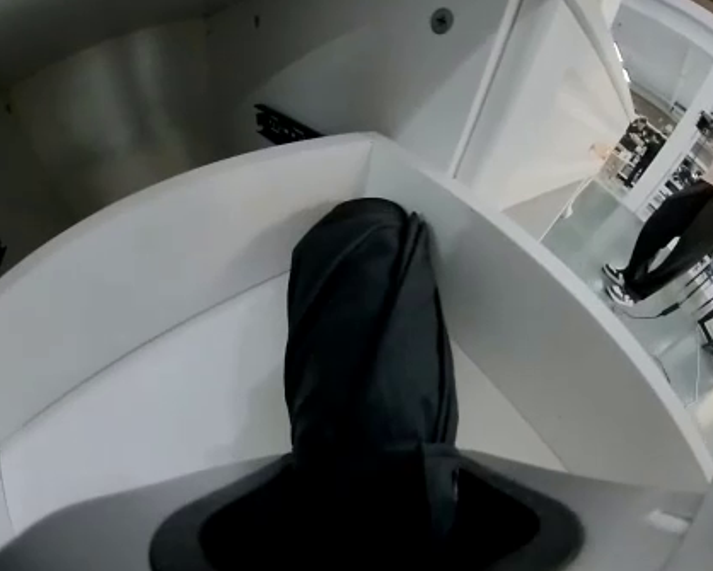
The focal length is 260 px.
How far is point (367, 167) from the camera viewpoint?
0.490 feet

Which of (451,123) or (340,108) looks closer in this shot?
(451,123)

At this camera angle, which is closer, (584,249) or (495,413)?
(495,413)

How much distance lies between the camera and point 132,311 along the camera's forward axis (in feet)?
0.369

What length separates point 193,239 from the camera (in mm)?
116

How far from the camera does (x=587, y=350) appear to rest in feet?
0.251

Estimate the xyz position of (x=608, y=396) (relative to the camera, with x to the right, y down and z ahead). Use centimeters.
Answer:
(10.2, 4.1, 7.1)

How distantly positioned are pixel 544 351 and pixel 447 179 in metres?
0.092

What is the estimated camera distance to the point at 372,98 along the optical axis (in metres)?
0.155

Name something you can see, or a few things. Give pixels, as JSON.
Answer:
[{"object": "open drawer", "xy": [120, 324]}, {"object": "umbrella", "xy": [367, 343]}]

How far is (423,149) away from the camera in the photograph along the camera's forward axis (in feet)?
0.460

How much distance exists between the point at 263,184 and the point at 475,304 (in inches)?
4.64

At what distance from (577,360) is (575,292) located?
29 mm

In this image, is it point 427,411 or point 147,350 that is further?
point 147,350

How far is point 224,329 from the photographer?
13.8 cm

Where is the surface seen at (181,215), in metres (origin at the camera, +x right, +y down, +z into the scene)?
(-0.078, -0.034, 0.105)

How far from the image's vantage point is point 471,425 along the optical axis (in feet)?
0.342

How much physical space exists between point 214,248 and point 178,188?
37 millimetres
